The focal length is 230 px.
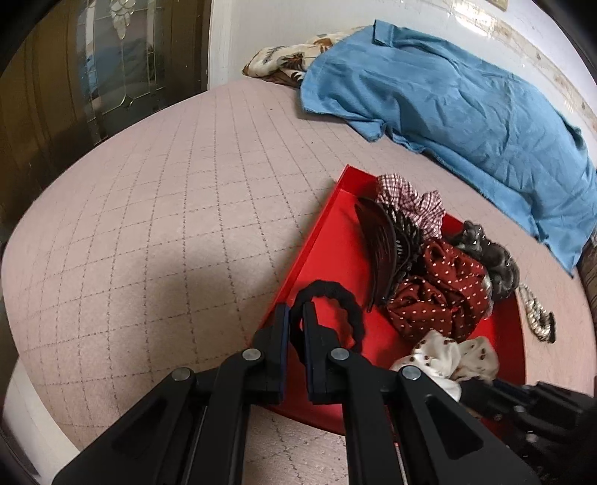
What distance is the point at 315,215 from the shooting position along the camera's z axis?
22.5 centimetres

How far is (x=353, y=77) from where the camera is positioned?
39.3 centimetres

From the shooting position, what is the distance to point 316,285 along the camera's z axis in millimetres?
143

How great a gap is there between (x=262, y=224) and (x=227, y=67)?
3.445 feet

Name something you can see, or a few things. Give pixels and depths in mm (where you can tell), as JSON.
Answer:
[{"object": "black hair tie", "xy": [330, 304]}, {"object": "bed", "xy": [149, 205], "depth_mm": 200}]

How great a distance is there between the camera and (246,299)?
0.156m

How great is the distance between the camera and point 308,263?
181 mm

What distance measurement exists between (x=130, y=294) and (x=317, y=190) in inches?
8.42

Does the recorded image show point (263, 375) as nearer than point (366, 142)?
Yes

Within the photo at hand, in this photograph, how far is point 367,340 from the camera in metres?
0.147

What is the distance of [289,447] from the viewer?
0.097 meters

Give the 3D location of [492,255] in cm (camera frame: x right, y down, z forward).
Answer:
(19.8, 0.5, 16.9)

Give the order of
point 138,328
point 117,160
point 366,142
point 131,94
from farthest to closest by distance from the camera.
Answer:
1. point 131,94
2. point 366,142
3. point 117,160
4. point 138,328

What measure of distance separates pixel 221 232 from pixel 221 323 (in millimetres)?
84

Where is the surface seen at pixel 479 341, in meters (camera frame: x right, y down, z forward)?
(0.119, 0.059, 0.105)

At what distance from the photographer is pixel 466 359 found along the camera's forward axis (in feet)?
0.324

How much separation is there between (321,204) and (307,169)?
2.71 inches

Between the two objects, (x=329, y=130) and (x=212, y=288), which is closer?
(x=212, y=288)
